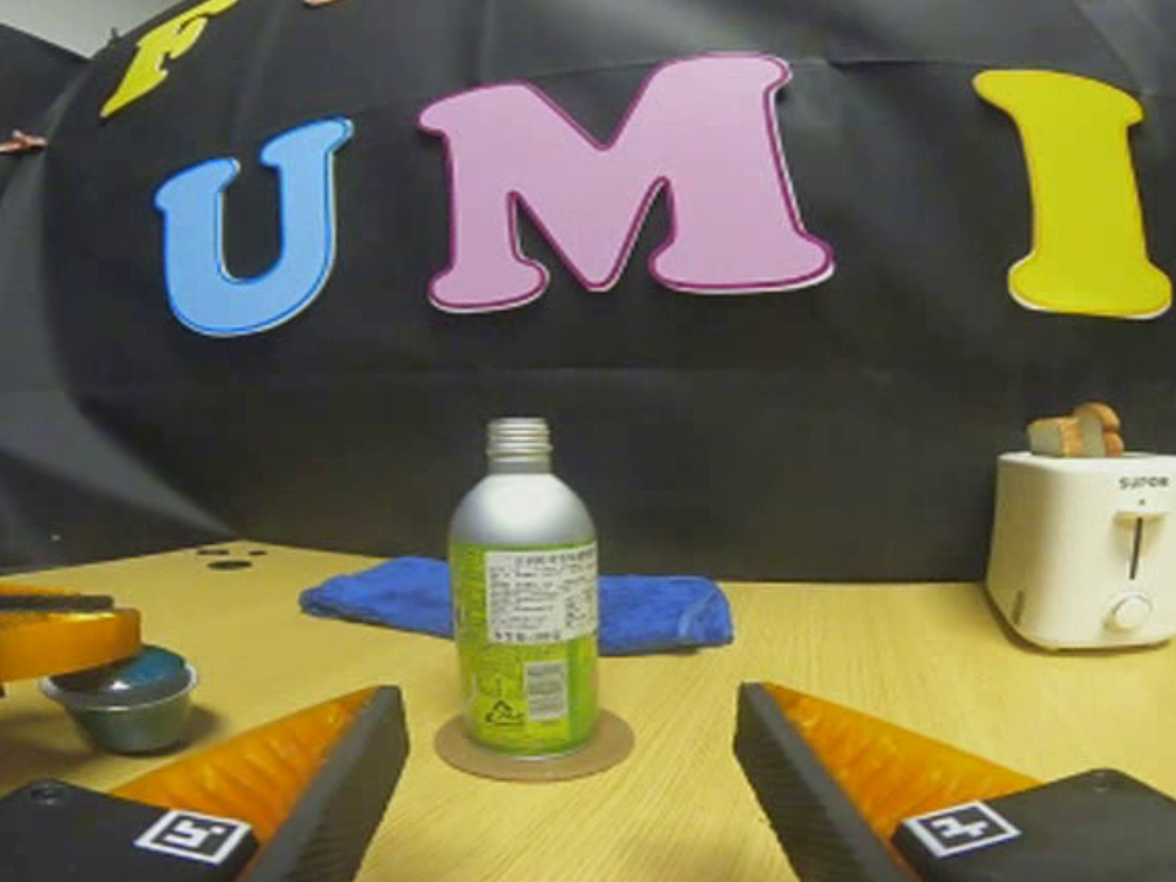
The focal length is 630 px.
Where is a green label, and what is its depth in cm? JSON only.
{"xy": [520, 589], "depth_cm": 24.3}
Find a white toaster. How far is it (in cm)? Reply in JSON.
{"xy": [1090, 500], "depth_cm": 27.7}
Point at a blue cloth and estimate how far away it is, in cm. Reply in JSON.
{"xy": [657, 609], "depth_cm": 42.8}
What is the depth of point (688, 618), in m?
0.41
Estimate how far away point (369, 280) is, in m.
0.57
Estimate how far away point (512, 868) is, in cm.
17.9
